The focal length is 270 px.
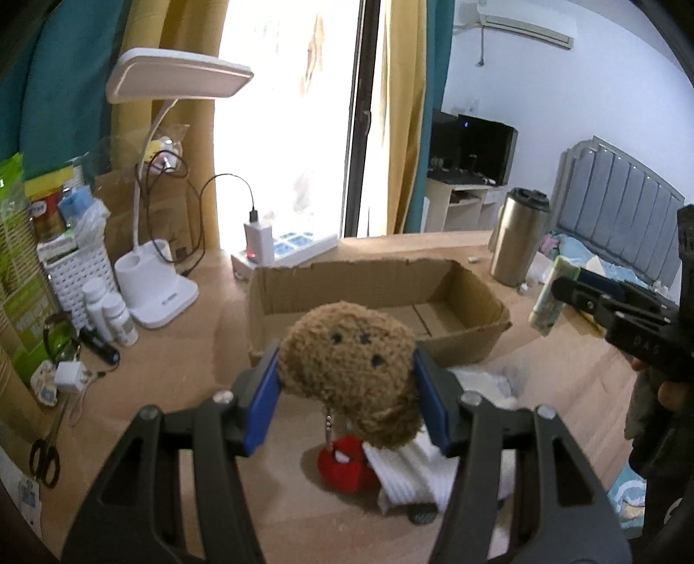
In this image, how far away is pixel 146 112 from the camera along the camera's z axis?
0.303 metres

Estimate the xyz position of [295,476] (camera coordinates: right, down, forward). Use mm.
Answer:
(-38, 153, 164)

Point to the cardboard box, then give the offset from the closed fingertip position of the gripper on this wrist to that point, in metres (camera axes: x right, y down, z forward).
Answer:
(373, 295), offset (0.036, -0.016, 0.199)

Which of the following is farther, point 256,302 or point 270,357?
point 256,302

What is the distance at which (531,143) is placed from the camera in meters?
1.458

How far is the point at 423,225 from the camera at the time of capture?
1335 millimetres

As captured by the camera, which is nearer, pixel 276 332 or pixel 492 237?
pixel 276 332

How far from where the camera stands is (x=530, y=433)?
0.056 meters

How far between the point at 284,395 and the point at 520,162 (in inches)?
86.67

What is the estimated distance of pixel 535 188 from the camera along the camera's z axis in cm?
160.1

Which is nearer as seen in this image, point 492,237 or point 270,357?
point 270,357

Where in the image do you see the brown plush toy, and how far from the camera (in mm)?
[347,373], 99 mm

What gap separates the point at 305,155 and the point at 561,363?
5.581 ft

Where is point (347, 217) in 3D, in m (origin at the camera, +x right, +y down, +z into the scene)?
(0.013, -0.332, 1.381)

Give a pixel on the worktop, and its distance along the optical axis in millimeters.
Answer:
[173, 347], 254 millimeters

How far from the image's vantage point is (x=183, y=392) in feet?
0.689

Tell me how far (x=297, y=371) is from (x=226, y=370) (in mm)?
182

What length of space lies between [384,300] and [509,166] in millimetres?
1819

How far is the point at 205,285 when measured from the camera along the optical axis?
0.360m

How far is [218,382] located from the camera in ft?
0.754
